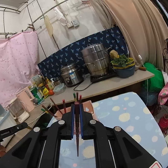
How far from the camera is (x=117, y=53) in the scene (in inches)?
32.23

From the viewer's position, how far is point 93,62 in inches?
29.24

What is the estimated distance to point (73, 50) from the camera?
106.5 cm

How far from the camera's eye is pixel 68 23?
96.2 centimetres

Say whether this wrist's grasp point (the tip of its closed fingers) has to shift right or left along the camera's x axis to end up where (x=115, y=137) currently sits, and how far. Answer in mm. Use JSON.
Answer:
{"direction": "right", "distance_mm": 38}

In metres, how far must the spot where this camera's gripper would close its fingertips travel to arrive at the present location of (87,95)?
0.538

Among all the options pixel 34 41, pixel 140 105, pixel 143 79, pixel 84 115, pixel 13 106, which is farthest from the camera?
pixel 34 41

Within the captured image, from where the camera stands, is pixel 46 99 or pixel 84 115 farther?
pixel 46 99

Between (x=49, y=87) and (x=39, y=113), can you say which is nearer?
(x=39, y=113)

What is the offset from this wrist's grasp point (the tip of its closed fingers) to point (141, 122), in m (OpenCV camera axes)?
(0.282, 0.130, 0.140)

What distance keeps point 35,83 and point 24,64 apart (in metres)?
0.357

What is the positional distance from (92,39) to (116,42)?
33.3 centimetres

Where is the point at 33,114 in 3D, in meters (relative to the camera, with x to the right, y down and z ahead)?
(-0.477, 0.285, 0.612)

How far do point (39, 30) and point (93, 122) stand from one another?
1.605 metres

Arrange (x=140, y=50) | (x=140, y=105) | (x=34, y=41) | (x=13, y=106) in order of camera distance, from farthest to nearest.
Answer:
(x=34, y=41) → (x=140, y=50) → (x=13, y=106) → (x=140, y=105)

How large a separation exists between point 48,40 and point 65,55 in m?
0.461

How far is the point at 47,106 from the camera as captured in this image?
27.02 inches

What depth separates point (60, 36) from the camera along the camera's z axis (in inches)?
42.92

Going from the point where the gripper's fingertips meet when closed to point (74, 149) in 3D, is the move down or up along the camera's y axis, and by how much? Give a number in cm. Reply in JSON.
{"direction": "down", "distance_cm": 26.1}

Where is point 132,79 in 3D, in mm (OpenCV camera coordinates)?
(416, -40, 598)

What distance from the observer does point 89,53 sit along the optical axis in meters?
0.728

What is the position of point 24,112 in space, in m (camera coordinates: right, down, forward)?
(-0.579, 0.279, 0.588)

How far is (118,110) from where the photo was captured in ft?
1.338

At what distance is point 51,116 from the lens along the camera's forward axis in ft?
2.527

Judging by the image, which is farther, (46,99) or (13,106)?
(46,99)

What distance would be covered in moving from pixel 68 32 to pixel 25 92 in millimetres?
1054

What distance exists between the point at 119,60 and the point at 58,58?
0.875 m
